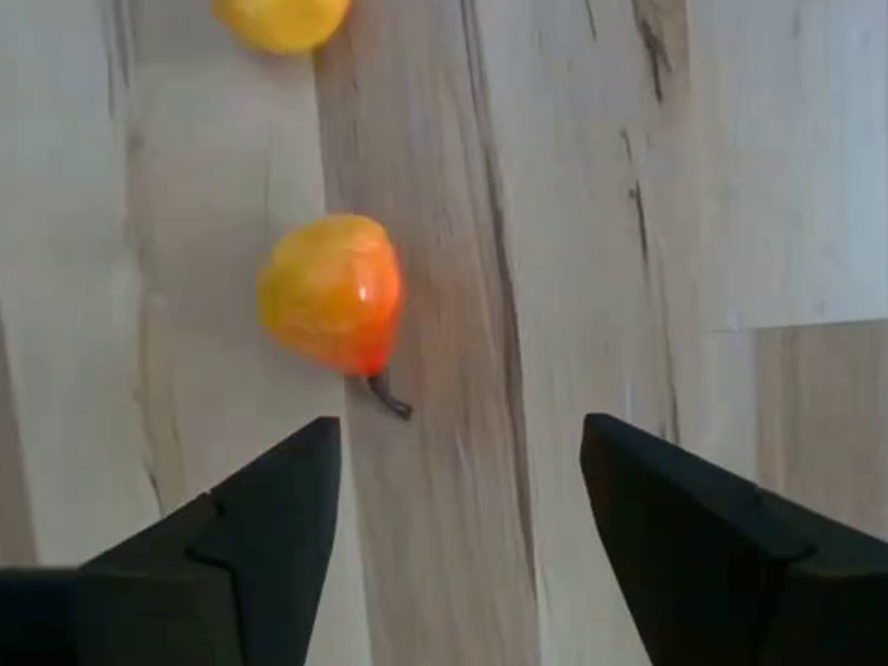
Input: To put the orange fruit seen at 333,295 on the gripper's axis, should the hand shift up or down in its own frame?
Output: Go up.
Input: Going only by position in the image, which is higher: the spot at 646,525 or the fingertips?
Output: In the image, the fingertips appear higher than the spot at 646,525.
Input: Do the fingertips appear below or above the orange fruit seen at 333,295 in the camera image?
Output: In the camera image, the fingertips are below the orange fruit seen at 333,295.
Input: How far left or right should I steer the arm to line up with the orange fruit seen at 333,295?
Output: About 27 mm left, I think.
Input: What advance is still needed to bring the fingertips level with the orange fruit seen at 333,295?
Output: Around 18 mm to go.
